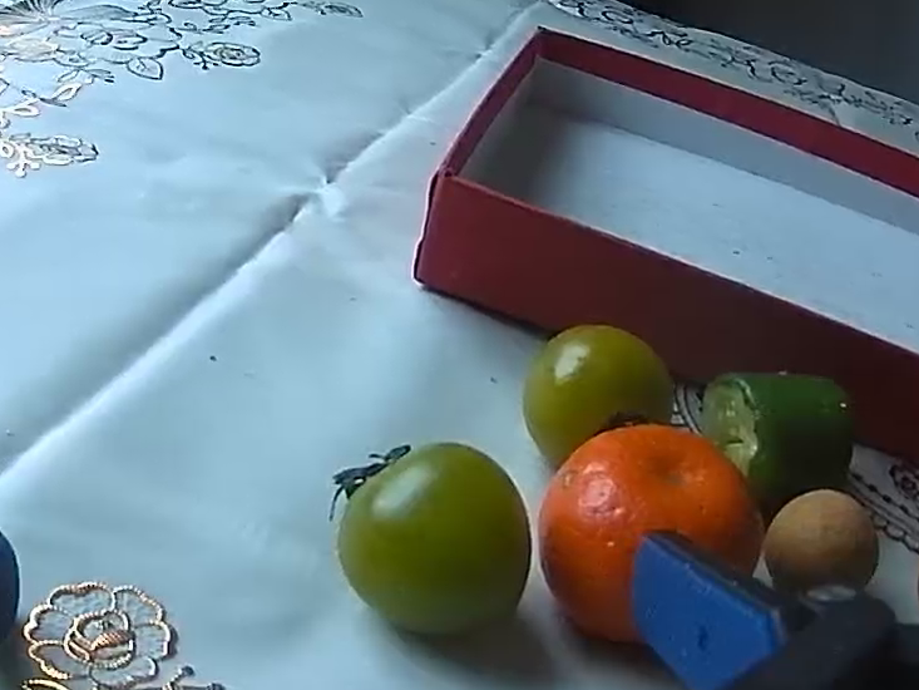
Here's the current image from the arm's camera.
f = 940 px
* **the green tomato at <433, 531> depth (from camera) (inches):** 6.1
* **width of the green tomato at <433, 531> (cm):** 3.4
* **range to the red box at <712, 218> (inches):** 12.9
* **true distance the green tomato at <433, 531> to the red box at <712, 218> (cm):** 22.7
